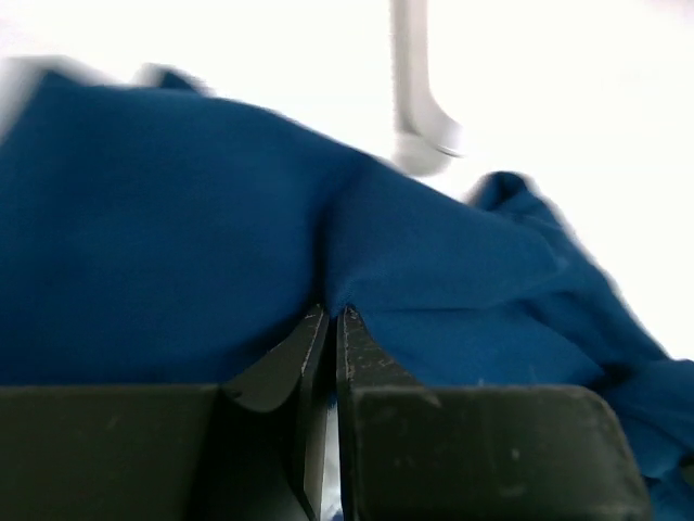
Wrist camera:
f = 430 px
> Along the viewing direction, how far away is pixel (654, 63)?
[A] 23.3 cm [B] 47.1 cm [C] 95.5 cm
[A] 23.3 cm
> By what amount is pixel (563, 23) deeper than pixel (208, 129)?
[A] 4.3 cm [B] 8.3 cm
[B] 8.3 cm
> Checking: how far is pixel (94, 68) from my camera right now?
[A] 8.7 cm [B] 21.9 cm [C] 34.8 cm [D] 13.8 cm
[D] 13.8 cm
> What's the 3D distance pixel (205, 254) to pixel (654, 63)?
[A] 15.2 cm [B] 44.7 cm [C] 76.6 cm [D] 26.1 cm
[D] 26.1 cm
